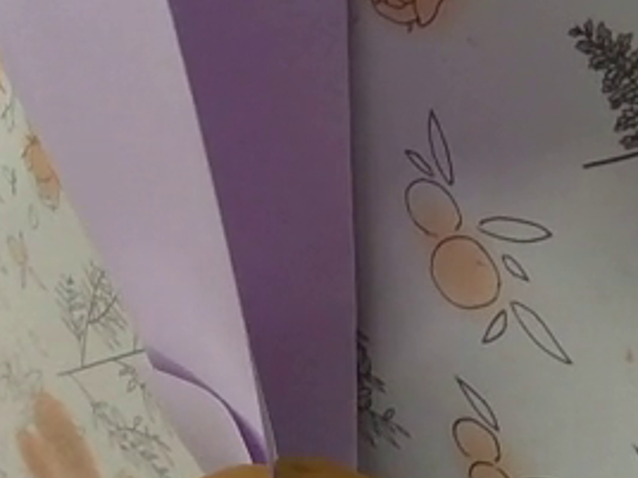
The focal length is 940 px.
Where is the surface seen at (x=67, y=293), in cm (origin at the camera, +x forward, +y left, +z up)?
(25.1, 6.7, -1.4)

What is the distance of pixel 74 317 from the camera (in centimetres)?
25.4

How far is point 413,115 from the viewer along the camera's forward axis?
0.13 meters

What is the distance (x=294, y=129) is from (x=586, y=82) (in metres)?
0.04

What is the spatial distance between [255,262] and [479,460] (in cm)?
4.9

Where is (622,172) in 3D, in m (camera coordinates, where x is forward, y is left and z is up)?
(0.106, -0.034, 0.008)

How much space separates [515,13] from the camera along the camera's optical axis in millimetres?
107

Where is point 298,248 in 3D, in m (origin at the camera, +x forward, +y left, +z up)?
(0.130, 0.003, -0.001)

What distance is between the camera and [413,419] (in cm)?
15.6

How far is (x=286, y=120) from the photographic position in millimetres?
124

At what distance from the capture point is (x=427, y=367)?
5.81 inches

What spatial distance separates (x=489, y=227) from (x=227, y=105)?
0.04m

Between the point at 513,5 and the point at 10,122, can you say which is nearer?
the point at 513,5

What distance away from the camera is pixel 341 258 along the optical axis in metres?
0.13

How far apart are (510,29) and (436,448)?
73mm

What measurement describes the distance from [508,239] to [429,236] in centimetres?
1.4

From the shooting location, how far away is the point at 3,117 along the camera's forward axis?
9.30 inches

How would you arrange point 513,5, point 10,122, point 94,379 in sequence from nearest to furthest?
1. point 513,5
2. point 10,122
3. point 94,379

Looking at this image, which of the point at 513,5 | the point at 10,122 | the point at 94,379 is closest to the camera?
the point at 513,5

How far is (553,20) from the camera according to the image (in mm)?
104

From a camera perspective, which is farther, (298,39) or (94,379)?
(94,379)

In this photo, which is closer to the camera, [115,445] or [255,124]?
[255,124]

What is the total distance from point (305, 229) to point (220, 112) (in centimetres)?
2.0
